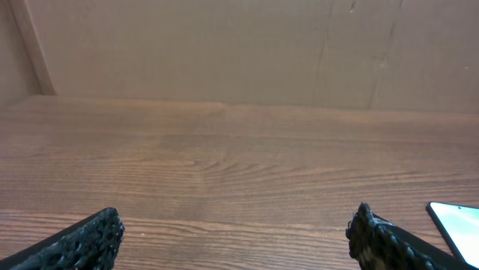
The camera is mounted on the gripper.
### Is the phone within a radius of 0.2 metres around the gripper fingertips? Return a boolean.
false

